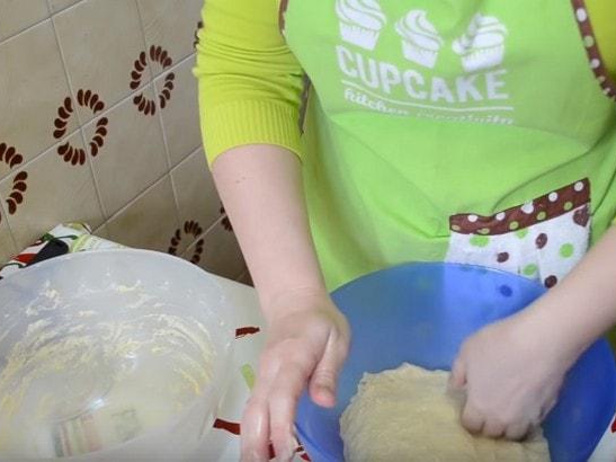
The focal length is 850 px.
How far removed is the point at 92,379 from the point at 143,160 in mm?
389

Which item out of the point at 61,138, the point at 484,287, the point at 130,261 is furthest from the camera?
the point at 61,138

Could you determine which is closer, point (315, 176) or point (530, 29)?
point (530, 29)

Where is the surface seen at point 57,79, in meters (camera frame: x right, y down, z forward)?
(-0.27, -0.17, 0.93)

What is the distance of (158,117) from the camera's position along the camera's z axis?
110 centimetres

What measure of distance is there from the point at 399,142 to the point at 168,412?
303 millimetres

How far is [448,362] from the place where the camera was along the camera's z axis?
2.40 feet

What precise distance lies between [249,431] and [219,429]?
0.67ft

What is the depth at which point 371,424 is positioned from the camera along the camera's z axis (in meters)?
0.65

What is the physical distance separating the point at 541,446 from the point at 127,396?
362mm

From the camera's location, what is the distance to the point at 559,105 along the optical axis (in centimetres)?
61

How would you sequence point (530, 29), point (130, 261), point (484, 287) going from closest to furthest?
point (530, 29)
point (484, 287)
point (130, 261)

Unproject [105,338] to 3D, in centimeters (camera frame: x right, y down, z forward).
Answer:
(-19, 10, 81)

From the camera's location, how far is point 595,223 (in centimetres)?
70

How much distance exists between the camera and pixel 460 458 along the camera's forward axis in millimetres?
615

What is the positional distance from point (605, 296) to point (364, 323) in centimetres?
24

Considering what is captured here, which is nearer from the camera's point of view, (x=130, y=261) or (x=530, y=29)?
(x=530, y=29)

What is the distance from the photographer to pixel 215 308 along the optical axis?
30.7 inches

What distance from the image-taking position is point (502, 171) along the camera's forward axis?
664mm

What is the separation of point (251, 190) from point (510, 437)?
0.87ft

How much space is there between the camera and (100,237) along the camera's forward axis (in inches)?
41.8

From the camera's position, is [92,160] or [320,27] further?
[92,160]

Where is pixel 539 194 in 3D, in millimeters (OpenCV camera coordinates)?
(189, -30, 682)
